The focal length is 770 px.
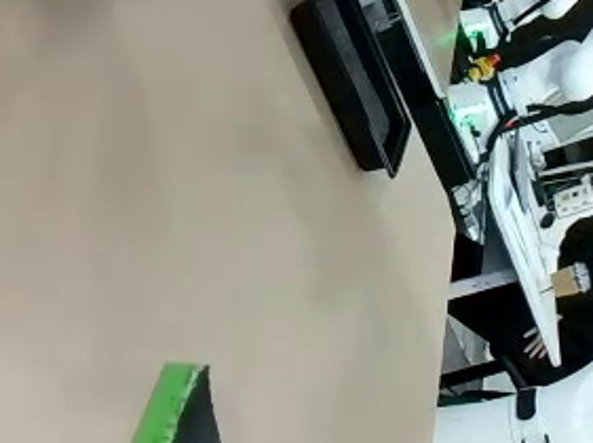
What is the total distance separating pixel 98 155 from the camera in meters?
0.364

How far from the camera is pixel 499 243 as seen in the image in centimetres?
207.3

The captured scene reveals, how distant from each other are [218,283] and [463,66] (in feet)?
6.196

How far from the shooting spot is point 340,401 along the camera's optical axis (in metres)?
0.519

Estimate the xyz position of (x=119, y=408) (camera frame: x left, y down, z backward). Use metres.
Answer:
(0.079, 0.081, -0.323)

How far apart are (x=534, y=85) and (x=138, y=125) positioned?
1650 millimetres

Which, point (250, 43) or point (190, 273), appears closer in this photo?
point (190, 273)

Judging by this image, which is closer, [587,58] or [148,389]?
[148,389]

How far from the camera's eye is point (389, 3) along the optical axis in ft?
5.879

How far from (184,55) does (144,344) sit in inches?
7.70

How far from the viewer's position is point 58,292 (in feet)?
1.022

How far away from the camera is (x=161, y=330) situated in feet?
1.208

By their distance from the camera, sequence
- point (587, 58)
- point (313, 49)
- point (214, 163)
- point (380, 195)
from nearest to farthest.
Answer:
1. point (214, 163)
2. point (313, 49)
3. point (380, 195)
4. point (587, 58)

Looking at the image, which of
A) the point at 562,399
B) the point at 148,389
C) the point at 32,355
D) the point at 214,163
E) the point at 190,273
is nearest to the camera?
the point at 32,355

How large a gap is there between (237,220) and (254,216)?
0.025 m

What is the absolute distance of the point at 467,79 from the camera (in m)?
2.079

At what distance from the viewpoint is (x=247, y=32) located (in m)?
0.564

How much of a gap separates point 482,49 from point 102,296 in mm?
2148

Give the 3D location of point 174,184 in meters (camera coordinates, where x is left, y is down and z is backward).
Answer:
(0.068, -0.020, -0.418)

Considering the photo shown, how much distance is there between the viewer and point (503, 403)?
925 mm

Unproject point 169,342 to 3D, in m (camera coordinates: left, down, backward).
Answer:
(0.063, 0.060, -0.372)

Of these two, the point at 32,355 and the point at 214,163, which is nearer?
the point at 32,355
